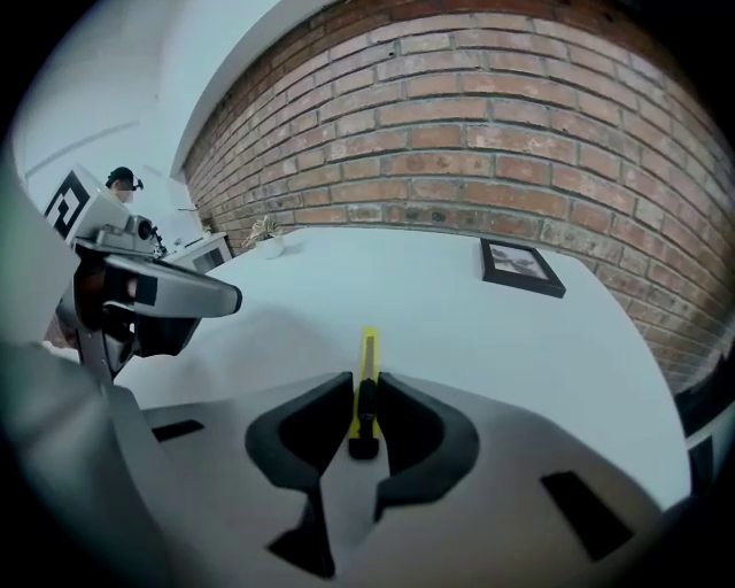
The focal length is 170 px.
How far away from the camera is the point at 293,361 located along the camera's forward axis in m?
0.14

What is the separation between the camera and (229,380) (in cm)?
11.9

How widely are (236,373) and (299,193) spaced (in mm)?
571

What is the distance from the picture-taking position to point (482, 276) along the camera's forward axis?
0.20 m

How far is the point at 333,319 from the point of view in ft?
0.57

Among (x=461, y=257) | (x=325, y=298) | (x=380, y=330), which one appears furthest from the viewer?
(x=461, y=257)

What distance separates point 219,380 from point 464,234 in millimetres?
475

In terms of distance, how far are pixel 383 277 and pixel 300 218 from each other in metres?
0.49

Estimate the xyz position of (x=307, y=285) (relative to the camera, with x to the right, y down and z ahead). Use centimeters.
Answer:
(-8.7, -0.8, 23.5)

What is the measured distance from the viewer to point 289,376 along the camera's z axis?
12.4 cm

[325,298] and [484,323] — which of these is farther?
[325,298]

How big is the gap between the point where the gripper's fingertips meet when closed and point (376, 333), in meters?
0.05

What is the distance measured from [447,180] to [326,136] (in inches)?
13.38

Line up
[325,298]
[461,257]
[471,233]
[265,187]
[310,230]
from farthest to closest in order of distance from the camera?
[265,187]
[310,230]
[471,233]
[461,257]
[325,298]

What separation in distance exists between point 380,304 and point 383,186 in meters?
0.34

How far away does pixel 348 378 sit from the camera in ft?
0.32

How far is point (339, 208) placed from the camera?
0.48 m

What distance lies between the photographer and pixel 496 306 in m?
0.16

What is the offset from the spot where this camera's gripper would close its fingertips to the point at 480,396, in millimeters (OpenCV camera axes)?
(85, 21, -9)

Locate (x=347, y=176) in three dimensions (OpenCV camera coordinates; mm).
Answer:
(-58, -307, 413)

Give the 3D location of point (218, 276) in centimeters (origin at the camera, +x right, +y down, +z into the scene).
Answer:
(-32.4, -3.2, 30.4)

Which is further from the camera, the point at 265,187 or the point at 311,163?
the point at 265,187

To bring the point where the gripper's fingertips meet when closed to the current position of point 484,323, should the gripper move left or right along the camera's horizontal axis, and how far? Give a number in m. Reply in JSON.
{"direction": "right", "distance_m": 0.115}

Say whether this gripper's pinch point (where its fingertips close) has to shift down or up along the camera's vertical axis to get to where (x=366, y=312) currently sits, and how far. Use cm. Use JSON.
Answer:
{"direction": "up", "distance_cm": 3.0}

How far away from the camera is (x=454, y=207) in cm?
33.7

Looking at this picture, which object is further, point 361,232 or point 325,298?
point 361,232

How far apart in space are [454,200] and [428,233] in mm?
93
